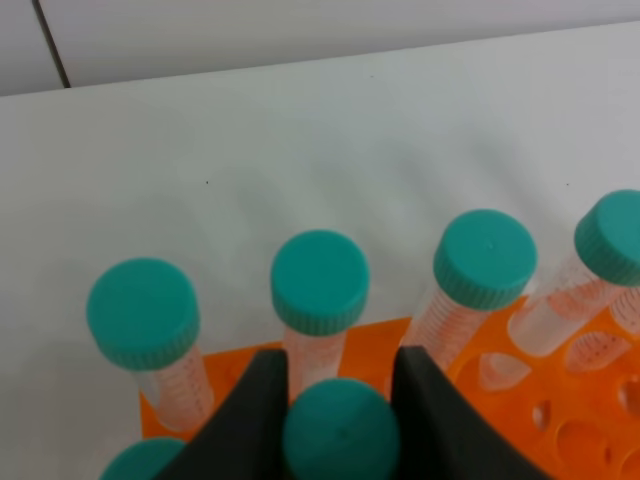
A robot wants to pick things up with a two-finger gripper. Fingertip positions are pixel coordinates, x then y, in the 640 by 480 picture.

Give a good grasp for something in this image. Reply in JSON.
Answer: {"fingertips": [[222, 314], [399, 347]]}

